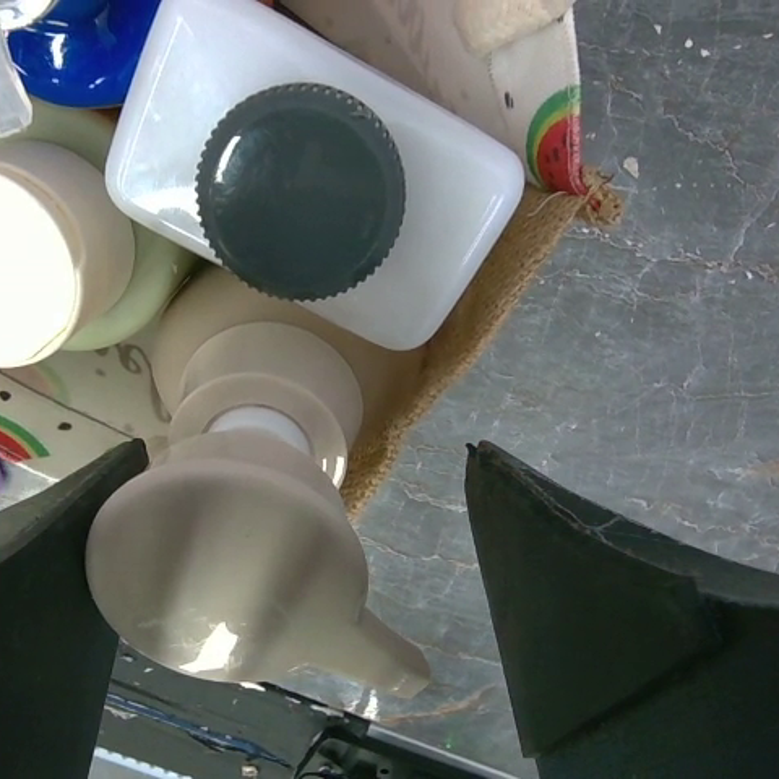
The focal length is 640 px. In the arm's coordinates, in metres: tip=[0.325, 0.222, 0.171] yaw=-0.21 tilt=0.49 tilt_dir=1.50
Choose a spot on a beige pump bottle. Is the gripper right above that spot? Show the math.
Beige pump bottle: at (228, 563)
Going straight down, the gripper lands at: (305, 463)
Gap right in the image ≈ -0.009 m
Gap up in the image ≈ 0.011 m, after correcting for the viewing angle (in raw pixels, the point is below the landing spot)
Image right, in the arm's axes = (cos(yaw), sin(yaw)) = (cos(-0.21), sin(-0.21)) = (0.978, -0.208)
Image up, in the arm's axes = (-sin(yaw), cos(yaw)) = (0.208, 0.978)
Move = gap right * image right + gap up * image up = -0.009 * (0.978, -0.208) + 0.011 * (0.208, 0.978) = (-0.007, 0.013) m
Target = tip + move = (0.325, 0.222) + (-0.007, 0.013) = (0.318, 0.235) m
Distance to move = sqrt((-0.007)^2 + 0.013^2) = 0.015 m
Lined up (within 0.02 m)? 0.015 < 0.02, so yes
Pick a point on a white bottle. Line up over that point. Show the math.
White bottle: at (268, 153)
Going straight down, the gripper lands at: (305, 463)
Gap right in the image ≈ -0.004 m
Gap up in the image ≈ 0.070 m
Image right, in the arm's axes = (cos(yaw), sin(yaw)) = (cos(-0.21), sin(-0.21)) = (0.978, -0.208)
Image up, in the arm's axes = (-sin(yaw), cos(yaw)) = (0.208, 0.978)
Move = gap right * image right + gap up * image up = -0.004 * (0.978, -0.208) + 0.070 * (0.208, 0.978) = (0.011, 0.069) m
Target = tip + move = (0.325, 0.222) + (0.011, 0.069) = (0.336, 0.291) m
Distance to move = sqrt(0.011^2 + 0.069^2) = 0.070 m
Lined up to begin with (within 0.02 m)? 0.070 >= 0.02, so no
